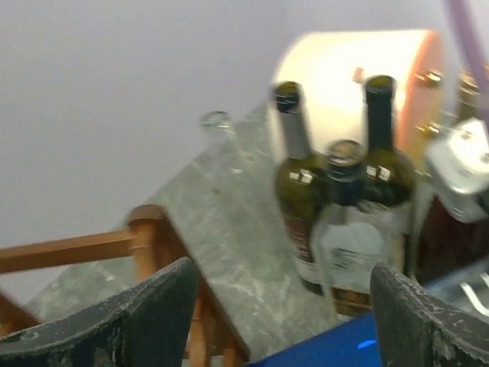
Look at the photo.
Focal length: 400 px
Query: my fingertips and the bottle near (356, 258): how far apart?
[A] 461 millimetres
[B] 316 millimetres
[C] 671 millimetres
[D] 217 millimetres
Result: D
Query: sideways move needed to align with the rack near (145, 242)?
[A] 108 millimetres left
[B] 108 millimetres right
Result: A
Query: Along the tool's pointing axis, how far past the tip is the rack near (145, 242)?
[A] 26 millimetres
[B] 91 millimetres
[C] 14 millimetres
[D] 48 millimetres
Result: B
